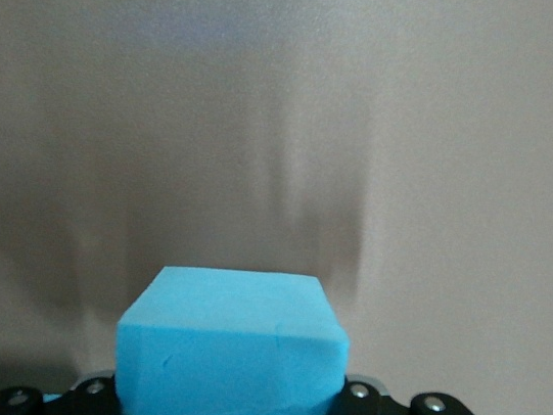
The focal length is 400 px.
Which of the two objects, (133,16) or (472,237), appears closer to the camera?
(133,16)

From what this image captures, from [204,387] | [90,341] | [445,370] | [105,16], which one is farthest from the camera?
[445,370]

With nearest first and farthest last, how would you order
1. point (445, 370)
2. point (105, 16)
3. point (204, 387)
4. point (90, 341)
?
point (204, 387) < point (105, 16) < point (90, 341) < point (445, 370)

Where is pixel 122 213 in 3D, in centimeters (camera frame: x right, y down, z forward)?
(-5.9, 0.2, 14.9)

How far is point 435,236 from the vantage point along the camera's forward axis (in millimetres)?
166

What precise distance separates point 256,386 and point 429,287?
0.099m

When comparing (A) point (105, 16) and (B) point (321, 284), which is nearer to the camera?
(A) point (105, 16)

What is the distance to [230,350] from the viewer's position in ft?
0.336

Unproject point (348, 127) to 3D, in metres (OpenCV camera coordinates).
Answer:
(0.027, -0.031, 0.153)

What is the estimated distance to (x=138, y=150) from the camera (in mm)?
145

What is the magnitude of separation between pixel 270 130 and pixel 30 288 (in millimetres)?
113

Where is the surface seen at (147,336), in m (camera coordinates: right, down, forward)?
(-0.033, 0.033, 0.101)

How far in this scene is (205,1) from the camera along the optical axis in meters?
0.138

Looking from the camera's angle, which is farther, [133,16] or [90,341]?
[90,341]

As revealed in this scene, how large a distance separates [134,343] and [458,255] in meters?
0.134

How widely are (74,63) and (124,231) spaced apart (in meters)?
0.063

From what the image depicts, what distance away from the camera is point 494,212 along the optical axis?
167 mm

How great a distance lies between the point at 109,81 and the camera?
139 mm

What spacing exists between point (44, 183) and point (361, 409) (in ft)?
0.432

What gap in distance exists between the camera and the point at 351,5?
14.4 centimetres

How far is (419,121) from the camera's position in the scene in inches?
6.12

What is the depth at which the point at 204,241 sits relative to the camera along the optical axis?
0.155 metres

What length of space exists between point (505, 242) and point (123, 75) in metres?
0.167
